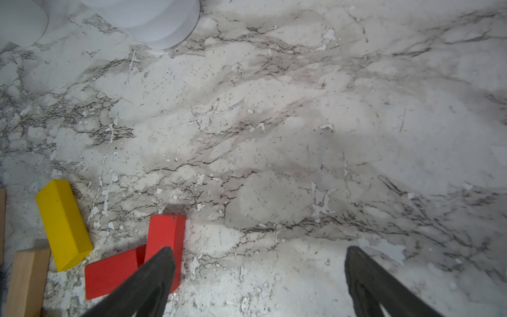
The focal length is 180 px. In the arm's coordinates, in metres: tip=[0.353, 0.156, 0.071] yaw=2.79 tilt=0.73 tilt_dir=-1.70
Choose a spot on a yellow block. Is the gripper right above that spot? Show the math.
Yellow block: at (71, 246)
Spot straight below the gripper: (269, 237)
Offset right in the image ≈ -0.201 m
Offset up in the image ≈ -0.014 m
Image right, in the arm's axes = (cos(yaw), sin(yaw)) = (cos(2.79), sin(2.79)) = (-0.939, 0.344)
Image up, in the arm's axes = (-sin(yaw), cos(yaw)) = (-0.344, -0.939)
Move = offset right × image right + offset up × image up = -0.201 × (-0.939, 0.344) + (-0.014) × (-0.344, -0.939) = (0.194, -0.056) m
Target = tip + move = (0.353, 0.156) + (0.194, -0.056) = (0.547, 0.100) m
Length of the move = √(0.194² + (-0.056)²) = 0.202 m
Lined up (within 0.02 m)? 0.202 ≥ 0.02, so no
